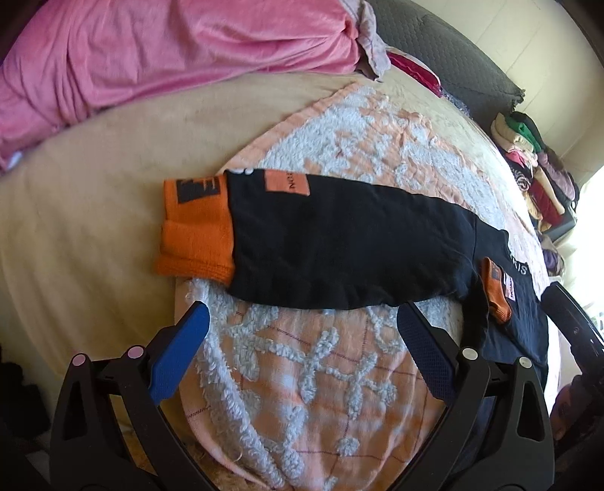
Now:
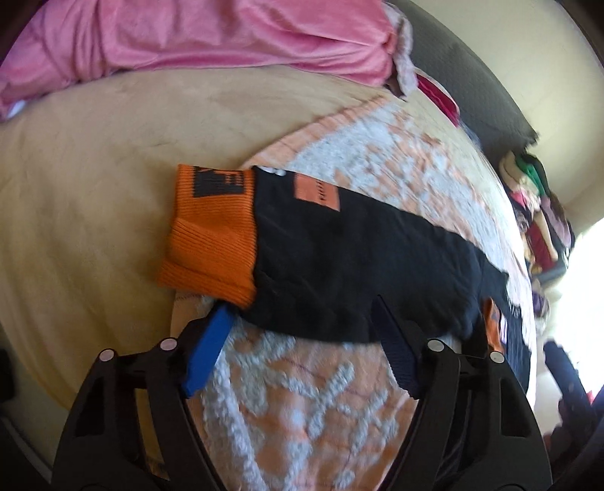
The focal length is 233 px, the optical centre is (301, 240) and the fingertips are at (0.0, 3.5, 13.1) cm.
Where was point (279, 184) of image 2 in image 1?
[250, 181]
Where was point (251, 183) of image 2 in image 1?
[225, 185]
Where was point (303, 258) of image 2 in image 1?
[277, 240]
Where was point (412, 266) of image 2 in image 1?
[390, 235]
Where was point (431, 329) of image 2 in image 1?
[415, 292]
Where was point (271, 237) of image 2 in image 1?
[246, 226]
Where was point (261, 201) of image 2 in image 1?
[235, 198]
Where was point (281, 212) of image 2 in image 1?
[254, 204]
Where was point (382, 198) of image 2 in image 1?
[354, 177]
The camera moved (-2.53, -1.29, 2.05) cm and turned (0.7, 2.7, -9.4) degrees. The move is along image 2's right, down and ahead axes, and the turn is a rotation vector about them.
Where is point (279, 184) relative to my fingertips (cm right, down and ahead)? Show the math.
Same point in image 1: (250, 181)
Lens distortion: small
Without the rotation = (250, 181) rotated by (-0.7, -2.7, 9.4) degrees = (249, 175)
Shift in x = 249 − 279 = -30 px
Pixels from centre = 249 − 301 = -52 px
Depth = (focal length × move right − pixels from centre × move ahead) / shift = (233 × (-2.53) − (-52) × 2.05) / (-30) = (-589.49 − (-106.6)) / (-30) = -482.89 / (-30) = 16.1 cm
Right of the camera ≈ -1.6 cm
Down from the camera ≈ -4.0 cm
From the fingertips = (right, down, depth) − fingertips = (-1.6, -4.0, 16.1) − (0.0, 3.5, 13.1) = (-1.6, -7.5, 3.0) cm
Between the fingers? no
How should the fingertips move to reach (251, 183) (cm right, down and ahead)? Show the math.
Same point in image 1: (225, 185)
Lens distortion: too large to triangulate
Depth ≈ 14.1 cm
Right of the camera ≈ -3.2 cm
Down from the camera ≈ -3.6 cm
From the fingertips = (right, down, depth) − fingertips = (-3.2, -3.6, 14.1) − (0.0, 3.5, 13.1) = (-3.2, -7.1, 1.0) cm
Between the fingers? no
